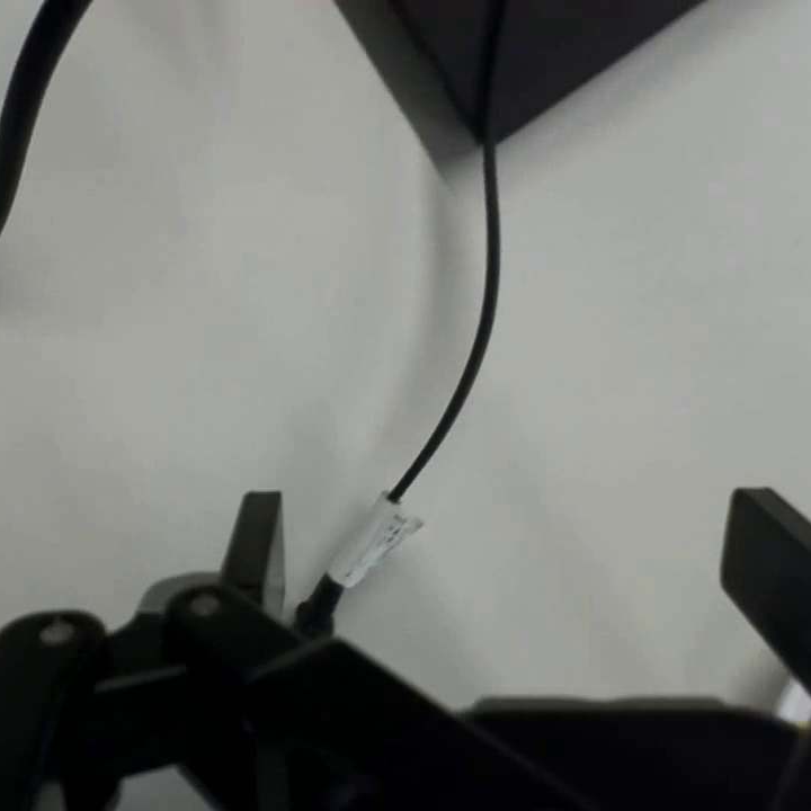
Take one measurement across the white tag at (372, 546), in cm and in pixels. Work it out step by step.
Physical size ≈ 3.5 cm
Opposite edges: (343, 585), (401, 509)
Apparent size = sqrt((401 - 343)^2 + (585 - 509)^2) = 96 px
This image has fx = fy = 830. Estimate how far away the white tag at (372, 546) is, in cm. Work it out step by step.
Depth = focal length * physical size / apparent size = 830 * 3.5 / 96 = 30.3 cm
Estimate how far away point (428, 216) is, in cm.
26.7
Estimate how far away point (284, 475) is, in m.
0.290
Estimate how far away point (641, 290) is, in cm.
26.3
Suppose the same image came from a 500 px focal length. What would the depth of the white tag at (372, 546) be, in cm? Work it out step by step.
Depth = focal length * physical size / apparent size = 500 * 3.5 / 96 = 18.2 cm
